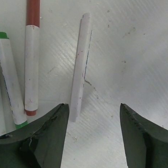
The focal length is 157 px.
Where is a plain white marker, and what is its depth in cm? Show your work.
Pixel: (81, 65)
Opposite edges: (72, 122), (88, 12)
Apparent span = √((88 - 72)² + (122 - 12)²) = 111 px
True span ≈ 12.8 cm
Distance from the camera = focal length × true span / apparent span = 157 × 12.8 / 111 = 18.1 cm
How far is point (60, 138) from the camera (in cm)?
11.8
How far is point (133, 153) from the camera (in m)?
0.098
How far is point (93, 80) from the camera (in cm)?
19.0
